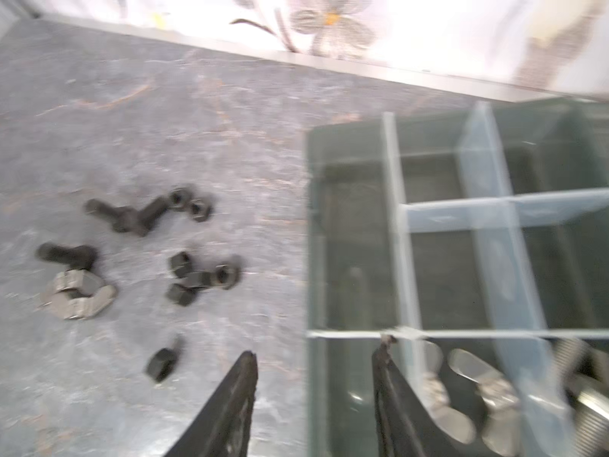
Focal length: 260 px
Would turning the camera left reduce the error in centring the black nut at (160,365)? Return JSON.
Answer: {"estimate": "yes"}
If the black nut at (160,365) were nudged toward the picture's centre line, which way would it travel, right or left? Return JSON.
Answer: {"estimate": "right"}
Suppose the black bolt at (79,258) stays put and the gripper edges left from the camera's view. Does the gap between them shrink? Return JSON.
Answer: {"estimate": "yes"}
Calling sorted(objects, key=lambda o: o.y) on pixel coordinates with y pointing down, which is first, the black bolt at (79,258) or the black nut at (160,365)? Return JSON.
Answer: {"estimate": "the black bolt"}
